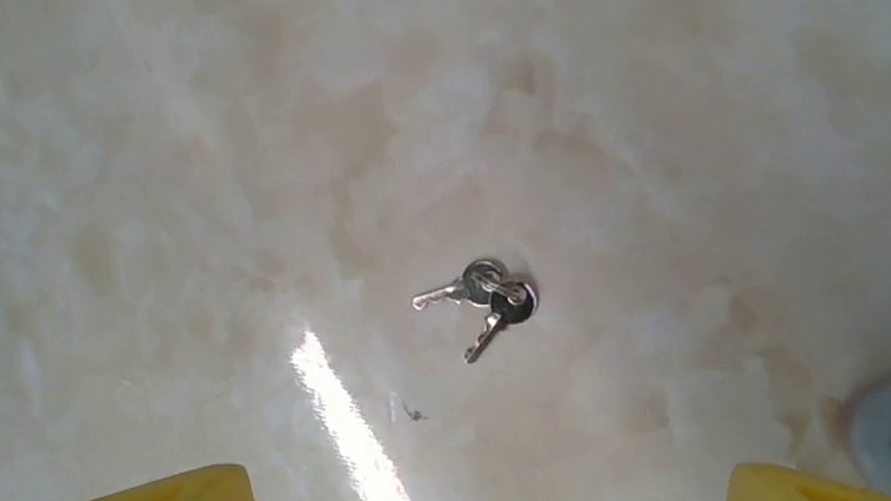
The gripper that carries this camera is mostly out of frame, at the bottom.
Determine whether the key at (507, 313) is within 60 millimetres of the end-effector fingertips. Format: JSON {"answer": false}
